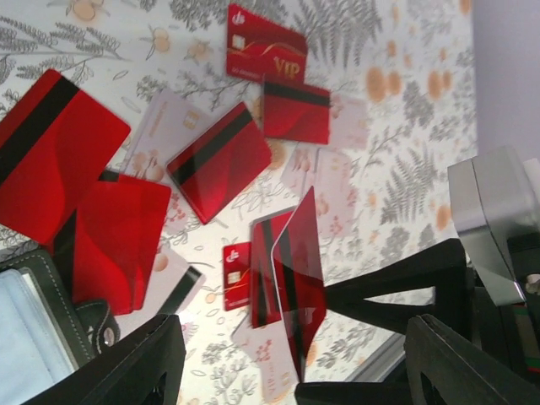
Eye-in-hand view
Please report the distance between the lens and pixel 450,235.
About 57.1 centimetres.
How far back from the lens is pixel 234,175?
Depth: 29.1 centimetres.
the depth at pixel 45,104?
Approximately 20.7 centimetres.
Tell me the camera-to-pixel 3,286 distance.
19.2 centimetres from the camera.
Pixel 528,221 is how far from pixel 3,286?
I'd say 23.2 centimetres.
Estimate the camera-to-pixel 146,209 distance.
Approximately 24.7 centimetres.
